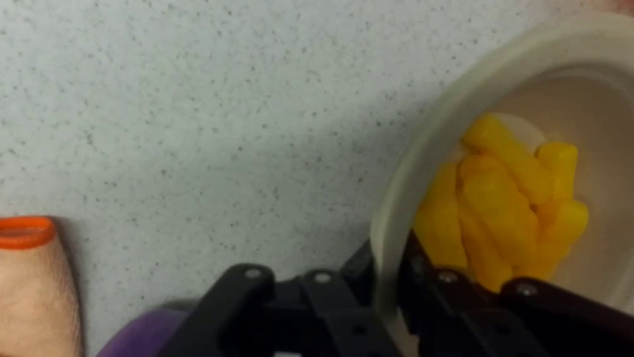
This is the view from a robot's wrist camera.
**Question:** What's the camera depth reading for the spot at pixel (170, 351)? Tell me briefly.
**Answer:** That's 9.4cm.

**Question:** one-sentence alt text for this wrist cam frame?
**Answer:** A black gripper at the rim of a pale container holding yellow pieces, above a speckled light surface.

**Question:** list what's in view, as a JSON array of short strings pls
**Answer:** ["pale bowl or cup", "yellow chunky pieces", "black gripper fingers", "purple rounded object", "peach-coloured item with orange edge", "speckled light tabletop"]

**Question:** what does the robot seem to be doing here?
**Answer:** It seems to be gripping a container by its rim, perhaps to move it or tip it.

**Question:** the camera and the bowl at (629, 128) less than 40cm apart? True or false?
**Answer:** true

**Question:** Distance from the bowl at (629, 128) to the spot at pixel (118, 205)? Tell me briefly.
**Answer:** 20.8cm

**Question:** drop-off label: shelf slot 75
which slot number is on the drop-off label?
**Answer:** The drop-off label says slot 75.

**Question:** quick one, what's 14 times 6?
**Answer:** 14 times 6 is 84.

